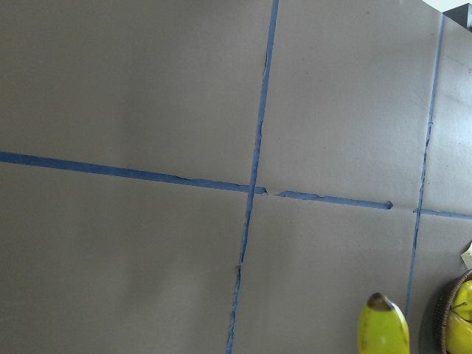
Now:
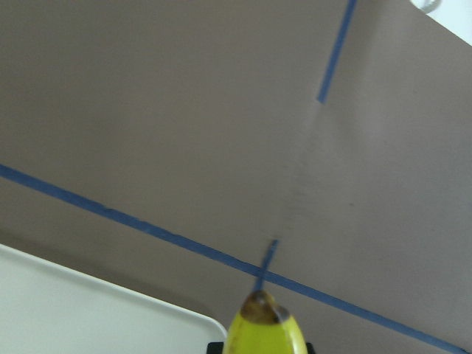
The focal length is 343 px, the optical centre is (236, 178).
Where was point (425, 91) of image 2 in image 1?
out of view
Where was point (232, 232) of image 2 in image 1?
out of view
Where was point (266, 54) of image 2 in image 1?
out of view
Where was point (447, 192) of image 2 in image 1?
[197, 17]
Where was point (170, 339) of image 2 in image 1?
out of view
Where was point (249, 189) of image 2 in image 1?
out of view
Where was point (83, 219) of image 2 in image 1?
out of view
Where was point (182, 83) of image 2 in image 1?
out of view
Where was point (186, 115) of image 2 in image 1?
out of view
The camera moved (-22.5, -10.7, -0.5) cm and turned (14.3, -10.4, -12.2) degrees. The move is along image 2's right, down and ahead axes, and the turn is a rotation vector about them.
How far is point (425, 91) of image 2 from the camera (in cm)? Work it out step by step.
Same point in image 1: out of view, so can't triangulate
Depth ≈ 47.4 cm
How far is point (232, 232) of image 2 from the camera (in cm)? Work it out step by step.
Same point in image 1: out of view, so can't triangulate
Depth ≈ 36.1 cm
